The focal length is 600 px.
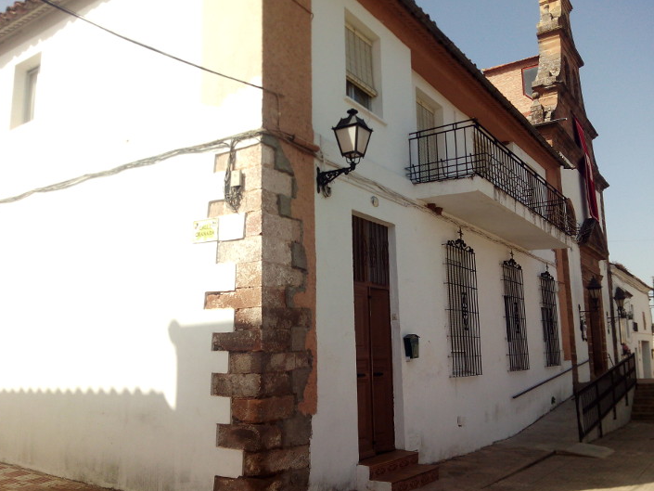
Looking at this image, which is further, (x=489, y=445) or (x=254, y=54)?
(x=489, y=445)

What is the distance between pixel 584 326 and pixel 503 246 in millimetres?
6005

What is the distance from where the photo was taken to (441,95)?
973cm

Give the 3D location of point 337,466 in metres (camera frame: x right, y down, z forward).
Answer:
(0.10, 2.11, 5.77)

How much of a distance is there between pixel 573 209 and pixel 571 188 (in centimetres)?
81

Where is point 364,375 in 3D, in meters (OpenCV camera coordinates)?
(0.41, 1.44, 6.68)

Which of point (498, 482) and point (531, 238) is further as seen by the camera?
point (531, 238)

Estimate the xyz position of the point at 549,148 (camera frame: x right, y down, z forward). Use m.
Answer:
(4.98, -2.18, 13.53)

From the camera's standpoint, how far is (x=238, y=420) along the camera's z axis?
16.5 feet

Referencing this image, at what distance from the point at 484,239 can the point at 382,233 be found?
3.26 metres

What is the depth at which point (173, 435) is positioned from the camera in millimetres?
5479

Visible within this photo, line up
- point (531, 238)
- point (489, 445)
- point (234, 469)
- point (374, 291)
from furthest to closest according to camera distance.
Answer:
point (531, 238) → point (489, 445) → point (374, 291) → point (234, 469)

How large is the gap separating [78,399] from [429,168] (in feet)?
18.2

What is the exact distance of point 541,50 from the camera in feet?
56.5

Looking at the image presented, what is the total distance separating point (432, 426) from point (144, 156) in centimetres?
471

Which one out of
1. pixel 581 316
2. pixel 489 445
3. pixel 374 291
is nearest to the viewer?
pixel 374 291

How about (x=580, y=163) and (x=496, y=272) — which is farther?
(x=580, y=163)

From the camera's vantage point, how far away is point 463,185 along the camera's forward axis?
7689mm

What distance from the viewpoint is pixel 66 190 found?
7091 mm

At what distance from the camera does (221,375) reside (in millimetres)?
5239

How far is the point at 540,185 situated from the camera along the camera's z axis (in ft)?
41.4

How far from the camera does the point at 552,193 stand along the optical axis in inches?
531

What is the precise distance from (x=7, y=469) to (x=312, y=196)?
463cm
